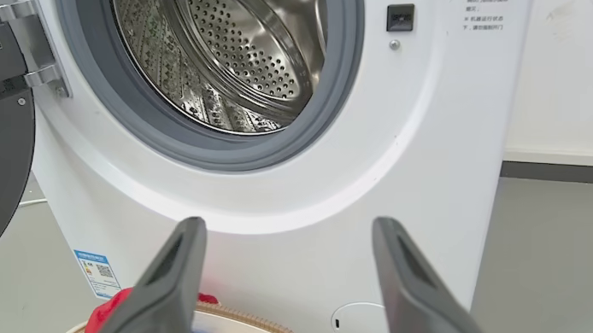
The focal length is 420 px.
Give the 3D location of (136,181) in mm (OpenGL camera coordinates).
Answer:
(-220, -20, -571)

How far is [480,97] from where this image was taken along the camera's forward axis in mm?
367

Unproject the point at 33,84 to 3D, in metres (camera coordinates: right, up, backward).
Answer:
(-0.311, 0.098, -0.495)

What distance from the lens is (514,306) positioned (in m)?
0.685

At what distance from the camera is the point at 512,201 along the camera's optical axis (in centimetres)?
93.6

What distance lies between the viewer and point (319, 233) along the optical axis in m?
0.497

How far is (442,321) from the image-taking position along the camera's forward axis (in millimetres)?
76

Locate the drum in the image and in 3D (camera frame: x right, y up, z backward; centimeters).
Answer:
(233,32), at (-12.0, 25.2, -81.5)

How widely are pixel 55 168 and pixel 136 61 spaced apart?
194 millimetres

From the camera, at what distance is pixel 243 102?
32.11 inches

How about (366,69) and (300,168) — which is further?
(300,168)

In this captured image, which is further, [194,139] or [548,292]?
[548,292]

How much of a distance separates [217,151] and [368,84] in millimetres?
199

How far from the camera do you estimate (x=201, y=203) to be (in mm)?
551

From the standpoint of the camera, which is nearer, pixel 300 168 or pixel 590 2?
pixel 300 168

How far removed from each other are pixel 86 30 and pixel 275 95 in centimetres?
40.8

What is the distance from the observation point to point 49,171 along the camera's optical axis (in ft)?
1.936

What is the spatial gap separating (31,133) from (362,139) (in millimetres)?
394
